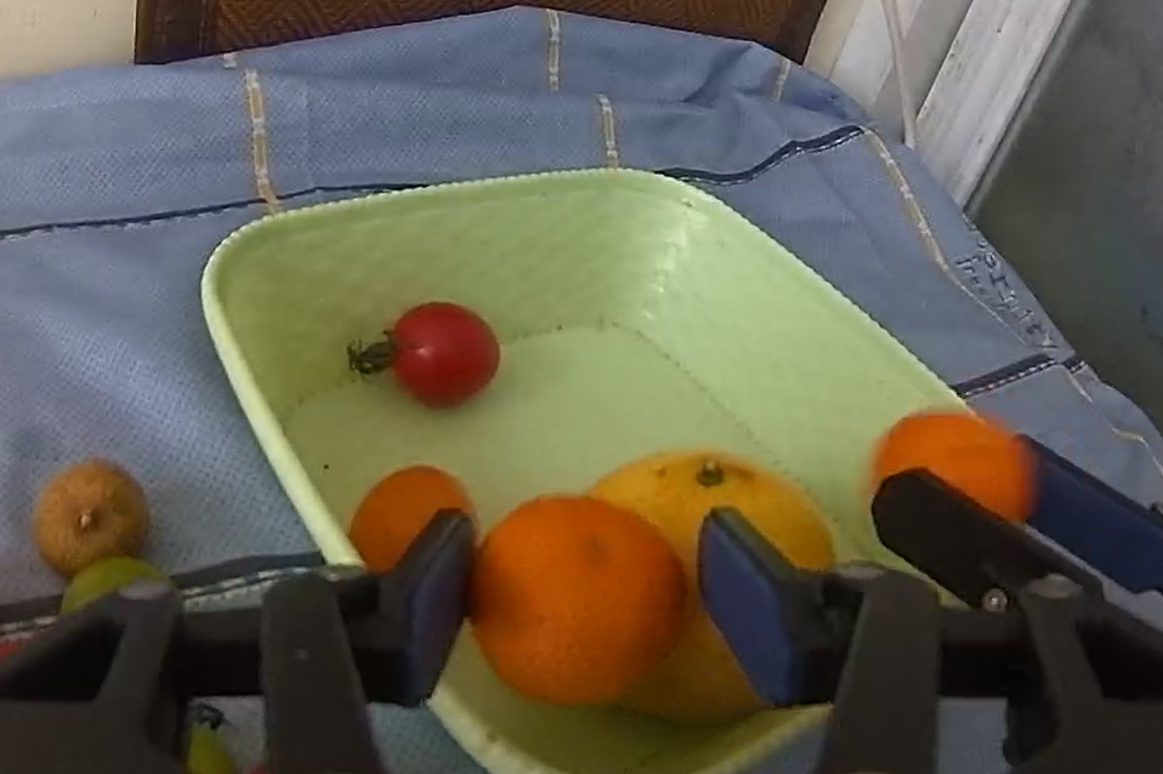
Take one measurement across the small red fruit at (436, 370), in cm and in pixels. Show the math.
Physical size ~ 2.9 cm
Endpoints: (401, 316), (458, 403)
Size in pixels = sqrt((458 - 401)**2 + (403 - 316)**2) = 104 px
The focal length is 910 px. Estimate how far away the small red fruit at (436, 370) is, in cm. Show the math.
Distance from the camera = focal length * physical size / size in pixels = 910 * 2.9 / 104 = 25.4 cm
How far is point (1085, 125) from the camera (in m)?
0.46
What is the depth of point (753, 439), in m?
0.28
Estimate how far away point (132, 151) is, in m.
0.31
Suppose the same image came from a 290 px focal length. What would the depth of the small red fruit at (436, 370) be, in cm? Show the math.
Distance from the camera = focal length * physical size / size in pixels = 290 * 2.9 / 104 = 8.1 cm
